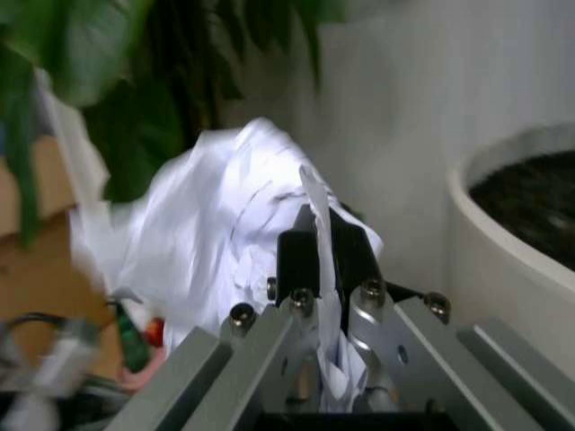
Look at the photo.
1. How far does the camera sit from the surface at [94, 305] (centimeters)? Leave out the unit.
114.7
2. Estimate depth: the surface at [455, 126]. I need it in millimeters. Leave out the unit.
695
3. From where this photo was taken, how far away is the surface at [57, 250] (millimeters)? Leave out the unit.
1033
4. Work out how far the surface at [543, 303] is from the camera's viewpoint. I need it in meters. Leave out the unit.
0.217
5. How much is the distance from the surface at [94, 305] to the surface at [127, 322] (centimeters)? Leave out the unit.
38.1
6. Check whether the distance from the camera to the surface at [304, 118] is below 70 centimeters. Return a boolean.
false
